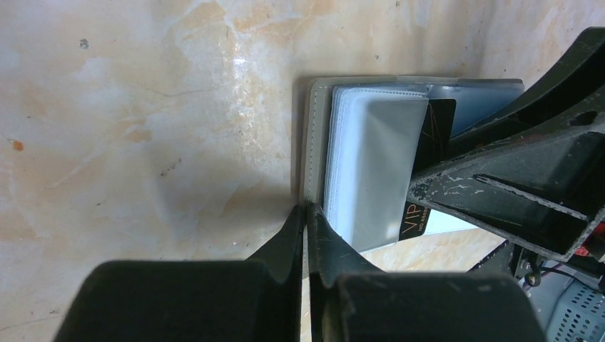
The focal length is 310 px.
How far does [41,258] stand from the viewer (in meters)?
0.097

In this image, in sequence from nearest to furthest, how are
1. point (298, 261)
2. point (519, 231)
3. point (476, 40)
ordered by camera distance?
point (298, 261)
point (519, 231)
point (476, 40)

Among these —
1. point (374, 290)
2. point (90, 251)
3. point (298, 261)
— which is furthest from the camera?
point (90, 251)

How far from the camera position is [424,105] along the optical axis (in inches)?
6.07

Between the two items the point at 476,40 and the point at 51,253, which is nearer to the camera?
the point at 51,253

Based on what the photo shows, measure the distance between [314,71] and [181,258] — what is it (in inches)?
3.76

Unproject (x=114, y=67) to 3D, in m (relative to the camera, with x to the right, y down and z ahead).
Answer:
(-0.058, -0.031, 0.091)

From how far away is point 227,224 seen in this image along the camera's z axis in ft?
0.435

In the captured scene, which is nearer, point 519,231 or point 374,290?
point 374,290

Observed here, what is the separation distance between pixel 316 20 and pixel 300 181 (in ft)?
0.231

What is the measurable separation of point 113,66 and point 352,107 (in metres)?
0.089

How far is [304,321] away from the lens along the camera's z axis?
72 millimetres

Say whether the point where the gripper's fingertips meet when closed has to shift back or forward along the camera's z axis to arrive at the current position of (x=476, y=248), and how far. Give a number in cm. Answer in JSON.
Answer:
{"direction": "forward", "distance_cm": 16.3}

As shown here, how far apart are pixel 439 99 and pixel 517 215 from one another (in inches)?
2.78

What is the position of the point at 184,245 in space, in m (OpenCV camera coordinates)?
(-0.050, 0.030, 0.124)

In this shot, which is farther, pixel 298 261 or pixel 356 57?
pixel 356 57

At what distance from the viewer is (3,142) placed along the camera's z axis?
0.083m

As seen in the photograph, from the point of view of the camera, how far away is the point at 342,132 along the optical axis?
0.137 m

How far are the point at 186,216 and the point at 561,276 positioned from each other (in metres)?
0.786

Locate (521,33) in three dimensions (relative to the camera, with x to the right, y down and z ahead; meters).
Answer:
(0.155, -0.100, 0.221)

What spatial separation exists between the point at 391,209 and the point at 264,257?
10.5cm

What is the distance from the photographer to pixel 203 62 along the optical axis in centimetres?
10.5

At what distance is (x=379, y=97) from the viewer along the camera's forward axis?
13.9 centimetres

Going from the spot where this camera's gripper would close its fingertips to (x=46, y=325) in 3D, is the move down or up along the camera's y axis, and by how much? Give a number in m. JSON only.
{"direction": "down", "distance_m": 0.033}

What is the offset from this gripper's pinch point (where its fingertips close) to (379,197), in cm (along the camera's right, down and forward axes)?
(3.8, -0.5, 1.3)

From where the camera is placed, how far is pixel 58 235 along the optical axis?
97 mm

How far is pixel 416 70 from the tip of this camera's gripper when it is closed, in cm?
9.8
